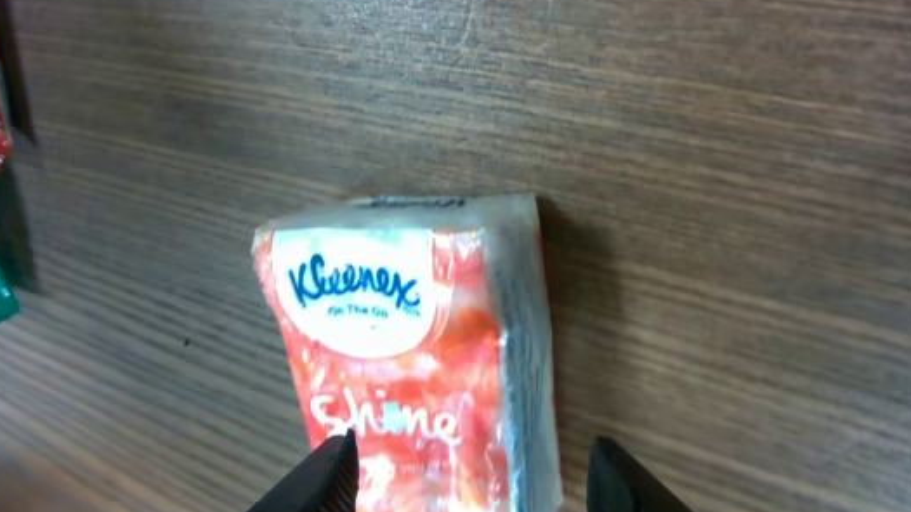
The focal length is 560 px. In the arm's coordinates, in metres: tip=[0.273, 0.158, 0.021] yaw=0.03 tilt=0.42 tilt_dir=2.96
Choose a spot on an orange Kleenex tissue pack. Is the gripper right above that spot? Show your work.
Orange Kleenex tissue pack: pixel (401, 276)
Where the gripper would land: (490, 432)
Gap right in the picture ≈ -0.017 m
Gap up in the picture ≈ 0.029 m
Picture right, in the arm's axes = (cos(yaw), sin(yaw)) = (cos(0.03), sin(0.03)) = (1.000, 0.030)
Picture up, in the arm's axes = (-sin(yaw), cos(yaw)) = (-0.030, 1.000)
Move = gap right × picture right + gap up × picture up = -0.017 × (1.000, 0.030) + 0.029 × (-0.030, 1.000) = (-0.018, 0.028) m
Goal = tip + move = (0.273, 0.158) + (-0.018, 0.028) = (0.255, 0.186) m
Distance to move = √((-0.018)² + 0.028²) = 0.033 m
Lined up (within 0.02 m)? 0.033 ≥ 0.02, so no
